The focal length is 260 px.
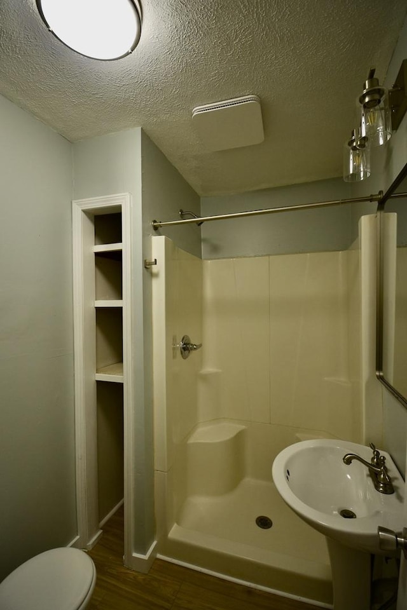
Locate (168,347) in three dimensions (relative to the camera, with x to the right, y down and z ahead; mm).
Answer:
(-207, 253, 1561)

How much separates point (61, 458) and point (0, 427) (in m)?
0.44

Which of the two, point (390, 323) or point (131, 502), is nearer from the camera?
point (390, 323)

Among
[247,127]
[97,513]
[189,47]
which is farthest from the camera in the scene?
[97,513]

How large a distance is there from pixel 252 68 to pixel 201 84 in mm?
222

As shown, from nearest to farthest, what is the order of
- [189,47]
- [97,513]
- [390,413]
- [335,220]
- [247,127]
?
[189,47]
[390,413]
[247,127]
[97,513]
[335,220]

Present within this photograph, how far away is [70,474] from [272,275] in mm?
1915

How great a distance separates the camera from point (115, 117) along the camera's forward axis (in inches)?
53.9

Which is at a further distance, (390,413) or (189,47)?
(390,413)

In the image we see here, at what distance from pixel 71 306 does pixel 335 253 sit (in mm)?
1883

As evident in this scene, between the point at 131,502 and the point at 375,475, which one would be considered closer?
the point at 375,475

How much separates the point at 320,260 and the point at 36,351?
1.97m

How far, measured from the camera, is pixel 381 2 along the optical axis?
0.84 m

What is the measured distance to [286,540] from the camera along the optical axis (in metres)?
1.57

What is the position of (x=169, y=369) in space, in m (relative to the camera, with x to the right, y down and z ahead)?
(-0.21, 0.39, 1.58)

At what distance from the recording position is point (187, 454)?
6.09ft

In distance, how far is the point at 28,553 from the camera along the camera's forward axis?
126 cm

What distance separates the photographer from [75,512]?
1547mm

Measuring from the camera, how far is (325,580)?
1257 millimetres

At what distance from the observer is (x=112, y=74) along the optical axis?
110cm

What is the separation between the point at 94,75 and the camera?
1107 millimetres

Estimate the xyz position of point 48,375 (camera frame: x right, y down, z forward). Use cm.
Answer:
(-83, 38, 140)

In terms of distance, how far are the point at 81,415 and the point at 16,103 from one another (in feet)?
5.47
